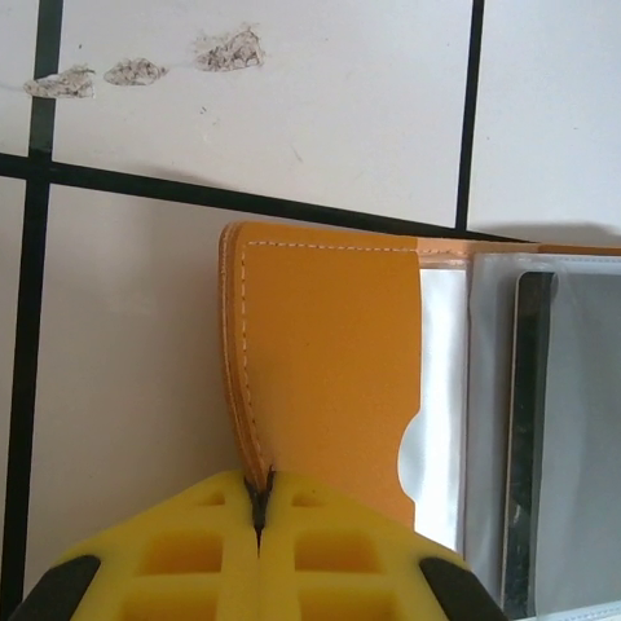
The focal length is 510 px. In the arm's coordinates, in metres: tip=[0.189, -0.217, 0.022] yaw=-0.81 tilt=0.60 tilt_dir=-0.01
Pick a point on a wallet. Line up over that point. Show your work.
Wallet: pixel (351, 365)
Spot straight below the gripper: (226, 471)
Gap right in the picture ~ 0.025 m
Gap up in the picture ~ 0.022 m
Picture right, in the arm's axes = (cos(yaw), sin(yaw)) = (cos(-0.81), sin(-0.81)) = (0.689, -0.724)
Picture up, in the arm's axes = (-sin(yaw), cos(yaw)) = (0.724, 0.689)
Move = gap right * picture right + gap up * picture up = 0.025 * (0.689, -0.724) + 0.022 * (0.724, 0.689) = (0.033, -0.003) m
New position = tip + move = (0.189, -0.217) + (0.033, -0.003) = (0.222, -0.220) m
Length of the move = sqrt(0.033**2 + (-0.003)**2) = 0.033 m
Lined up to begin with (within 0.02 m)? 0.033 >= 0.02, so no
